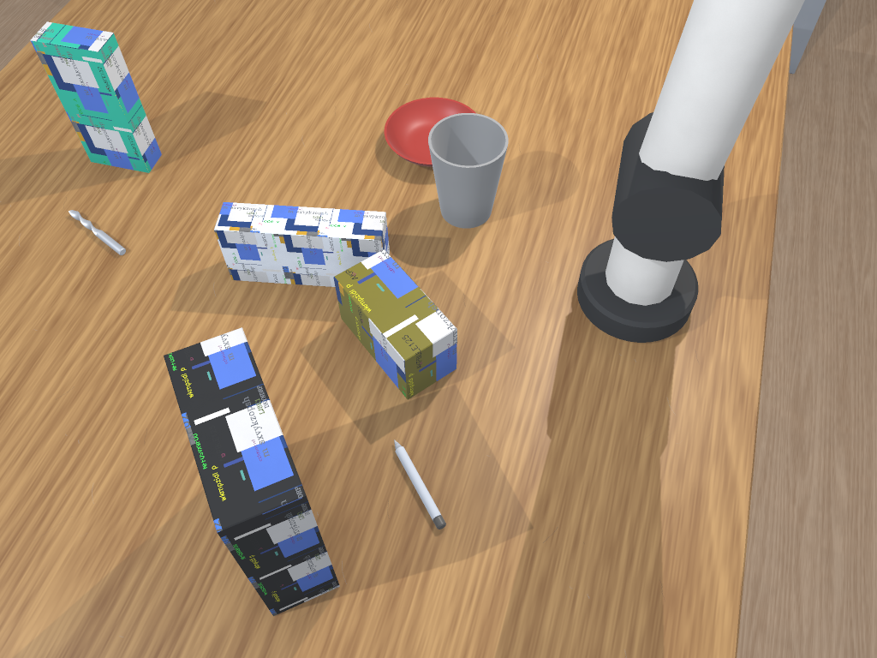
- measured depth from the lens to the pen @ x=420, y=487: 0.73 metres
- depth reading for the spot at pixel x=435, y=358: 0.77 metres
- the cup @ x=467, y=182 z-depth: 0.85 metres
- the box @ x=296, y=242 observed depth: 0.82 metres
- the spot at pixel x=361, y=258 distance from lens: 0.83 metres
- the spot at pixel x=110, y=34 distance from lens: 0.85 metres
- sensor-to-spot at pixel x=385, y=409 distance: 0.79 metres
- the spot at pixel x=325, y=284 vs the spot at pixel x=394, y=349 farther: the spot at pixel x=325, y=284
